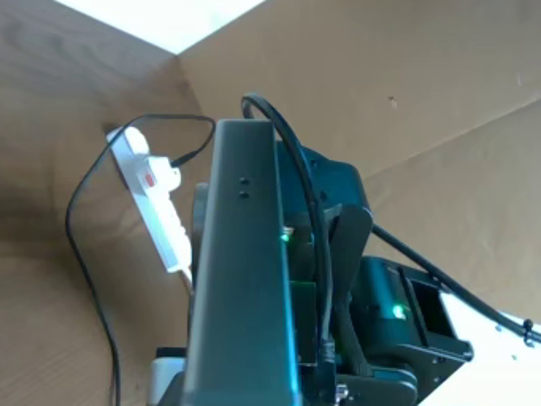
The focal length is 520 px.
Q: Do you think the spot at pixel <208, 42> or the spot at pixel <80, 92> is closer to the camera?
A: the spot at pixel <80, 92>
Q: Depth of the spot at pixel <38, 194> from the viewer?
A: 513 mm
Q: From this vantage point, how far off is the spot at pixel <137, 349>?
A: 556 mm
Q: Can you estimate how far the spot at pixel <208, 42> is from the spot at pixel <153, 46>?
A: 143 mm
Q: Tell me how far into the scene the spot at pixel <530, 352> sits, measured from the camera.
A: 313 mm
Q: Estimate the distance that separates the spot at pixel <80, 92> and the spot at pixel <137, 349>.
A: 349 mm
